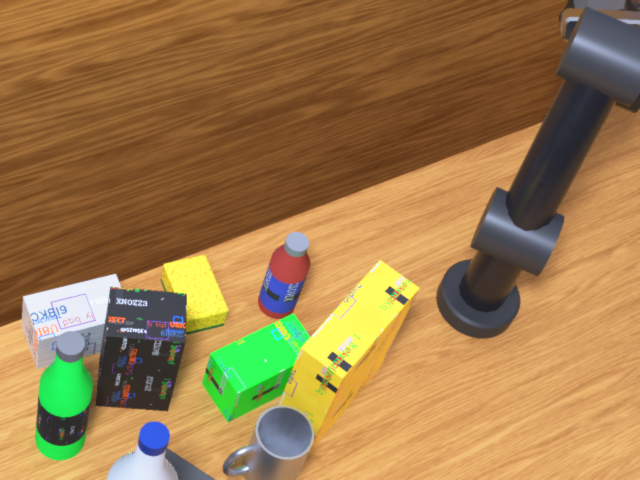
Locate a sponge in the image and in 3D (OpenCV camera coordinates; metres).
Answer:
[199,291], at (-0.158, 0.067, 1.702)

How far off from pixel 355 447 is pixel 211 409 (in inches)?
7.50

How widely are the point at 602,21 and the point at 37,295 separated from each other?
29.69 inches

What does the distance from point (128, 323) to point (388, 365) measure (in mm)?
406

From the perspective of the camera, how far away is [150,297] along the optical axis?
1524 millimetres

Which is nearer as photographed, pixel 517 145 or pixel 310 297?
pixel 310 297

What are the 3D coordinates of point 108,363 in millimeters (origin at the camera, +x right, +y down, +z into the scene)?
(-249, 146, 1534)

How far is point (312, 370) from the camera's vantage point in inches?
59.24

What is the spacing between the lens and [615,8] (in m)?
1.980

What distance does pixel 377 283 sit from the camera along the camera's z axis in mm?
1562

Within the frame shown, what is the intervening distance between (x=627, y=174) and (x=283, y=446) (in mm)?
758

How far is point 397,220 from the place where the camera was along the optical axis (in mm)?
1891

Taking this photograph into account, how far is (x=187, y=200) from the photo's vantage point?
92.85 inches

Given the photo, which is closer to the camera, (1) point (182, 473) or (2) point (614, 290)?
(1) point (182, 473)

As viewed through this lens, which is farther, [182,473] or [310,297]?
[310,297]

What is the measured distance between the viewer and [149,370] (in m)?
1.551

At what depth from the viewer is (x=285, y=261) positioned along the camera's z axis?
1659 millimetres

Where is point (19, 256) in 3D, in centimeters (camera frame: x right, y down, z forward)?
(-50.9, 2.8, 220.2)
